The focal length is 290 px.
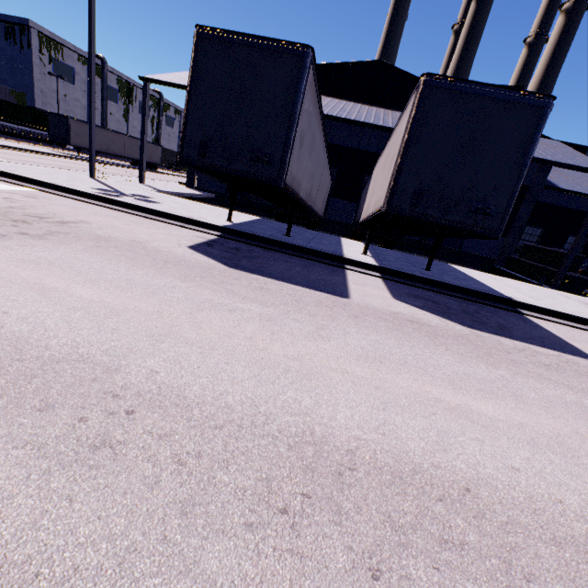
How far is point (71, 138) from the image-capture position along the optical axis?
31125 mm

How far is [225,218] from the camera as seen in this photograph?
37.2 ft

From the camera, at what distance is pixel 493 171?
6.23 m

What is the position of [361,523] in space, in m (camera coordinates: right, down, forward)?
(0.41, 1.39, 1.78)

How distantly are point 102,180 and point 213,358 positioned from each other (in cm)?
1548

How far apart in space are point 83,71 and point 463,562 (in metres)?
73.4

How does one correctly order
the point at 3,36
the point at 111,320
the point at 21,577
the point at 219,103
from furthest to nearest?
the point at 3,36 → the point at 219,103 → the point at 111,320 → the point at 21,577

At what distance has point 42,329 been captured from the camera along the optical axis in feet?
9.37

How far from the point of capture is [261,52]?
20.5 ft

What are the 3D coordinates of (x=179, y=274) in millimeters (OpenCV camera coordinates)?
(-2003, -346, 5148)

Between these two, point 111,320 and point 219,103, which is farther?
point 219,103

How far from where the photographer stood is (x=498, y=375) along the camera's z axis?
4.14 metres

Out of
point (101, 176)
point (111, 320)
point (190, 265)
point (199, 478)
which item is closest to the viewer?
point (199, 478)

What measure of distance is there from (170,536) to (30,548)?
0.60 metres

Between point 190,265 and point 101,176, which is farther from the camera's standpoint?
point 101,176

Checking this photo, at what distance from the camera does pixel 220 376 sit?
279 cm

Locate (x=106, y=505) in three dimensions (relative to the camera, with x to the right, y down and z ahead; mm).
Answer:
(-1001, 1128, 1566)

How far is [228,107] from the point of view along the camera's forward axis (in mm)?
6570

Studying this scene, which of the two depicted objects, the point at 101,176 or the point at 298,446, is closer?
the point at 298,446

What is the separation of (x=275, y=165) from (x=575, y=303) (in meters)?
11.6

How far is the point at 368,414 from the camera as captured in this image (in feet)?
8.96

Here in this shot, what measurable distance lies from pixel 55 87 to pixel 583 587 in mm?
69602

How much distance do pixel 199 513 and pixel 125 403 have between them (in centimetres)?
104
